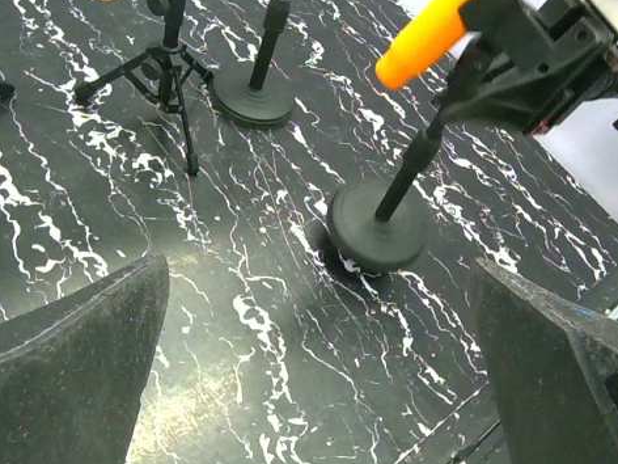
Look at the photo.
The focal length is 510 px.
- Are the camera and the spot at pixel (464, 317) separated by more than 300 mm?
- Yes.
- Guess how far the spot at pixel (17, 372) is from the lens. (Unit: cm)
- ~8.0 cm.
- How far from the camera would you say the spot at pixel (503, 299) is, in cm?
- ~12.4 cm.
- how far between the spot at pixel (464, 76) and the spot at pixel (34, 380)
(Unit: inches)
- ~13.6 in.
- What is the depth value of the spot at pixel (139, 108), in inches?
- ~23.1 in.
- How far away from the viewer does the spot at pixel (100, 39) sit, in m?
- ~0.625 m.
